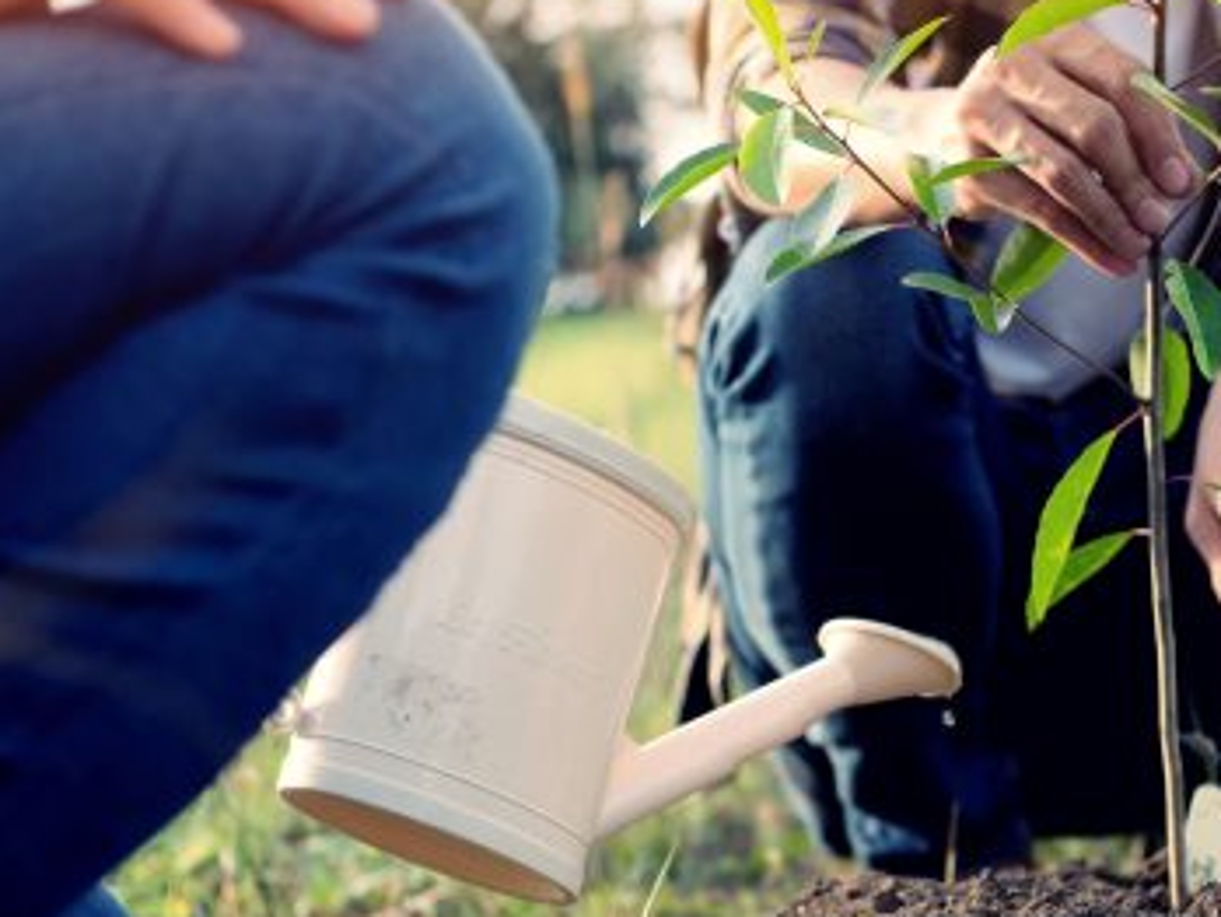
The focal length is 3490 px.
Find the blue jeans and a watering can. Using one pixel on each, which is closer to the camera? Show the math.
Blue jeans: at (974, 484), depth ≈ 167.2 cm
Watering can: at (544, 670), depth ≈ 147.4 cm
Comparison: 147.4 < 167.2
Closer to the camera: watering can
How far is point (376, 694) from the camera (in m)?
1.454
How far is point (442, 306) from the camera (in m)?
1.206
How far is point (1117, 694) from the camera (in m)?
1.812
